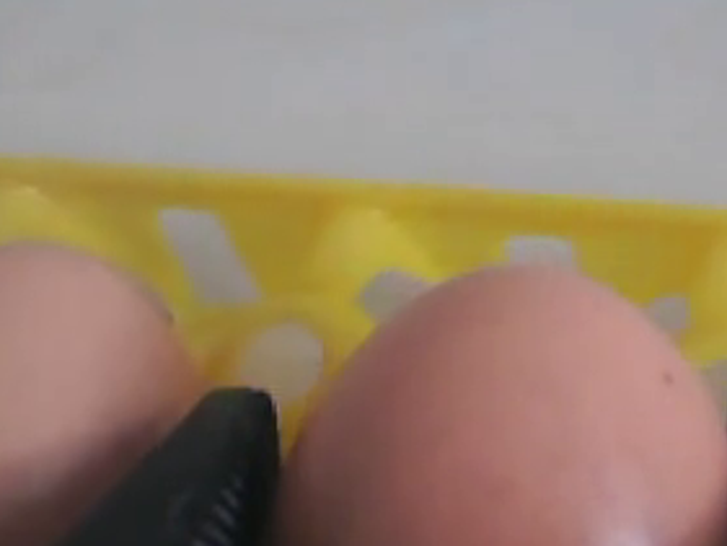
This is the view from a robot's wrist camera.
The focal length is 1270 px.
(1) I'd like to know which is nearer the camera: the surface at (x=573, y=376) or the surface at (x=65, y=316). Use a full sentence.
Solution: Out of the surface at (x=573, y=376) and the surface at (x=65, y=316), closest to the camera is the surface at (x=573, y=376).
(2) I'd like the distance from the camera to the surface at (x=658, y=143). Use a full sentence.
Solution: The image puts the surface at (x=658, y=143) at a depth of 19.4 cm.
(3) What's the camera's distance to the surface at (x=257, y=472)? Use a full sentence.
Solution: The surface at (x=257, y=472) sits 11.2 cm from the camera.
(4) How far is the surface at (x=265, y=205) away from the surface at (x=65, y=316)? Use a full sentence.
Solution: The surface at (x=65, y=316) lies at a distance from the surface at (x=265, y=205) of about 4.5 cm.
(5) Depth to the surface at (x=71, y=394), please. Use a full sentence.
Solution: The surface at (x=71, y=394) is at a depth of 12.2 cm.
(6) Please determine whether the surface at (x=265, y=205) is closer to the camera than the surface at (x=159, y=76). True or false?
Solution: true
